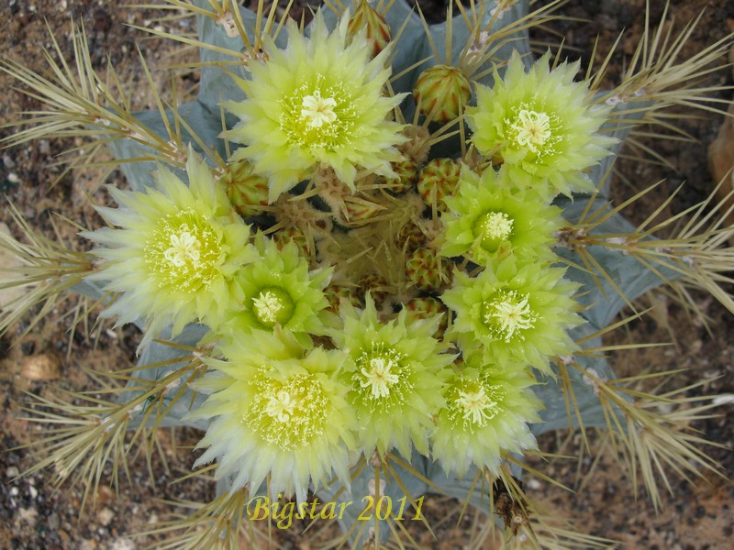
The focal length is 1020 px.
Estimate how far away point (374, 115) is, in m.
0.262
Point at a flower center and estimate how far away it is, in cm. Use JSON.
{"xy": [184, 252], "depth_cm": 25.9}
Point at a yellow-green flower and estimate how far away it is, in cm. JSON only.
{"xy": [316, 108], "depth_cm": 25.4}
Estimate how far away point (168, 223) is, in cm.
26.8
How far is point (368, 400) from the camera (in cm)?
26.4
